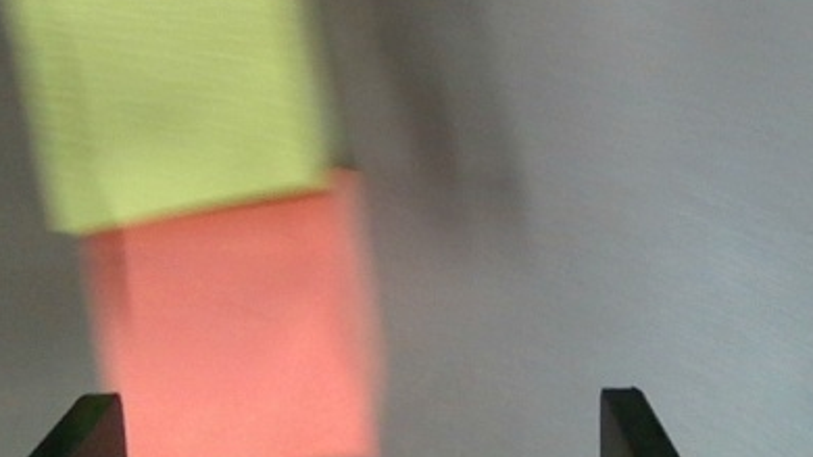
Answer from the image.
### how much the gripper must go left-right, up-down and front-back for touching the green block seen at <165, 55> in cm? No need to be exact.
Should be 4 cm to the left, 7 cm up and 2 cm forward.

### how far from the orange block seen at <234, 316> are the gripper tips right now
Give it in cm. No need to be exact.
Approximately 4 cm.

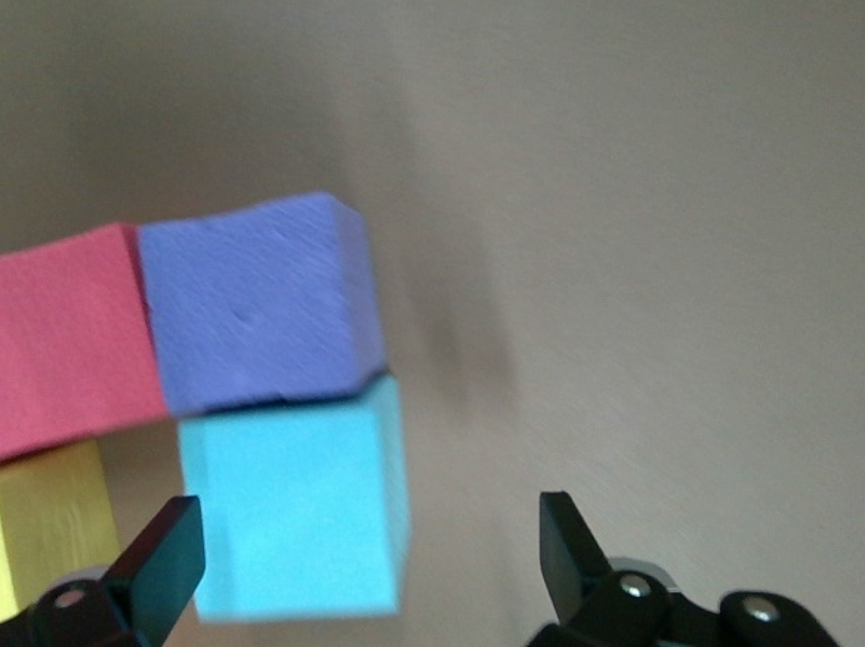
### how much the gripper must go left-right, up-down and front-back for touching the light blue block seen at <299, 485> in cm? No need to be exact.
Should be 2 cm to the left, 1 cm up and 0 cm back.

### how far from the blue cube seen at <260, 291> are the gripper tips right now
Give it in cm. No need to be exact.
Approximately 7 cm.

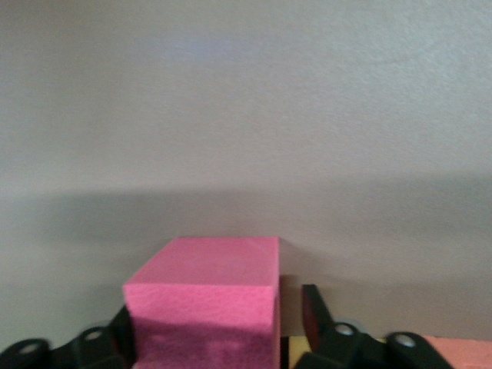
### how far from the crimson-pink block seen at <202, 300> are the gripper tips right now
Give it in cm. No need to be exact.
Approximately 5 cm.

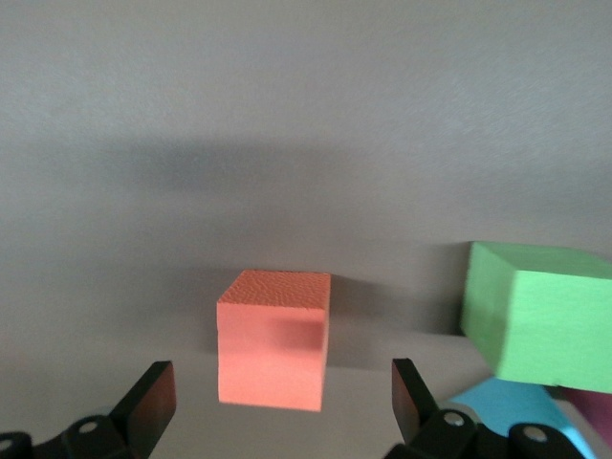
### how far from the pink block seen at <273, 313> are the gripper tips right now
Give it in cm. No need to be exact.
Approximately 3 cm.

